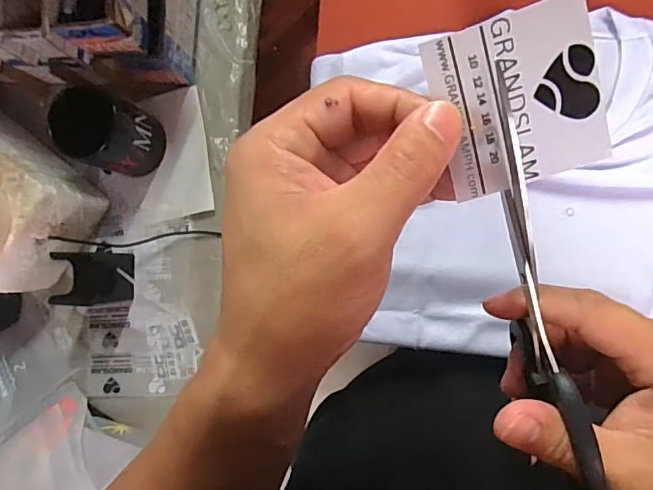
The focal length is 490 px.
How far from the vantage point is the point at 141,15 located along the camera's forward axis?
1.707 ft

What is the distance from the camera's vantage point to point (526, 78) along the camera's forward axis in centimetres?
17.3

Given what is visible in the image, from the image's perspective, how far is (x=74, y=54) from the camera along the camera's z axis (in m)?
0.519

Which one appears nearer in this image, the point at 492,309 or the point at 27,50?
the point at 492,309

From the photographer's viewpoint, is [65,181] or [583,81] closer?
[583,81]

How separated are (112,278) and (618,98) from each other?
54.3cm

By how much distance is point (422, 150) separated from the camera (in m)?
0.161

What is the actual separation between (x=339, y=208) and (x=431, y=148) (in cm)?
3.7

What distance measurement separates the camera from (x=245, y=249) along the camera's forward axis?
0.171 metres

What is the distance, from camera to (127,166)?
0.569 metres

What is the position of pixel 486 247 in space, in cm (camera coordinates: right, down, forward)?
(13.4, 0.2, 40.6)

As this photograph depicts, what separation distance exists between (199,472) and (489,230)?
0.966ft

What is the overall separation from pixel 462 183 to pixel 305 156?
59 millimetres

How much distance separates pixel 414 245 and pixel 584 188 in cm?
14.2

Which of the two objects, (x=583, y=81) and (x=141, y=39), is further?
(x=141, y=39)

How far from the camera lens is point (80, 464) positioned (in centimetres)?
46.0

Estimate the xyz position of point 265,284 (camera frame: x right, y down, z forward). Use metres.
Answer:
(-0.020, 0.013, 0.165)

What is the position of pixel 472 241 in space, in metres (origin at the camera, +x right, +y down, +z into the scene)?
(0.123, -0.002, 0.409)

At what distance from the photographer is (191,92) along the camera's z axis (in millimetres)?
606

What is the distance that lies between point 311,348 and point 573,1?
147 mm

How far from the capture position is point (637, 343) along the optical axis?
193mm

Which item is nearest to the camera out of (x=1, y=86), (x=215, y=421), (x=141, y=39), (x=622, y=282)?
(x=215, y=421)

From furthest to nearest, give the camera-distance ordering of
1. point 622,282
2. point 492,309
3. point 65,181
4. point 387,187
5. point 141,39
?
1. point 65,181
2. point 141,39
3. point 622,282
4. point 492,309
5. point 387,187
